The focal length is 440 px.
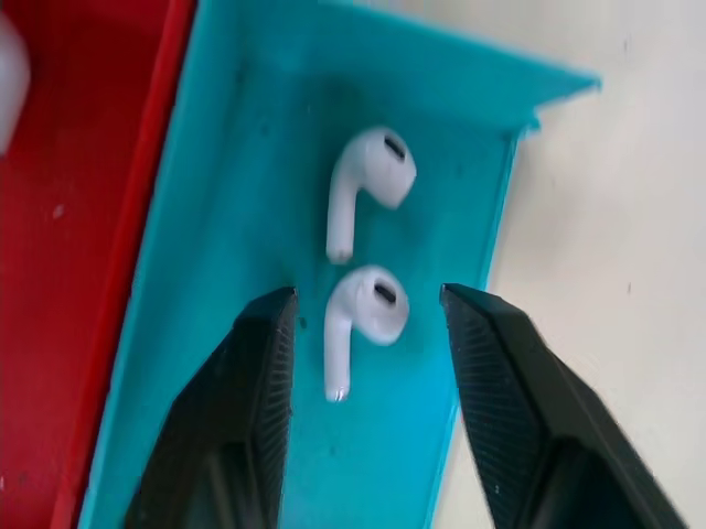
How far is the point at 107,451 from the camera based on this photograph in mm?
91

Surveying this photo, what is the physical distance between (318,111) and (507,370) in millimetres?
90

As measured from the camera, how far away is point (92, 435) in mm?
88

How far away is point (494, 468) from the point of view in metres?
0.072

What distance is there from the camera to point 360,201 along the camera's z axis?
0.134m

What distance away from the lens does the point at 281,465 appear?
0.245 ft

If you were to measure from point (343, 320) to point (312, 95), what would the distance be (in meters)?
0.065

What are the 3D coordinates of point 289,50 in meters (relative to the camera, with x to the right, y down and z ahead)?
(-0.015, -0.056, 0.114)

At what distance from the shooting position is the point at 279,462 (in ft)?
0.240

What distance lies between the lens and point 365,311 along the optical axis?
0.115 meters

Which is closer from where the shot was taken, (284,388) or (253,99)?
(284,388)

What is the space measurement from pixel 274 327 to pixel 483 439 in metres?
0.042

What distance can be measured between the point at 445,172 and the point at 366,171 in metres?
0.030

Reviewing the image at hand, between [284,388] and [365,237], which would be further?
[365,237]

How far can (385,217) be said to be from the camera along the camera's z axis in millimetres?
134

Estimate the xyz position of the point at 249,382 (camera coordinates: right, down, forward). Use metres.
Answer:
(-0.014, 0.018, 0.064)

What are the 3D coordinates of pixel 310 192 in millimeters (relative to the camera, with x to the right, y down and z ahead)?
(-11, -21, 128)

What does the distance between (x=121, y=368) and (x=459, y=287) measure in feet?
0.237

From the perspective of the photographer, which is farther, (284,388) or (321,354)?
(321,354)

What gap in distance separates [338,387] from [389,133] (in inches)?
2.83

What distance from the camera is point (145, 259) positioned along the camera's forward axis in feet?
0.302
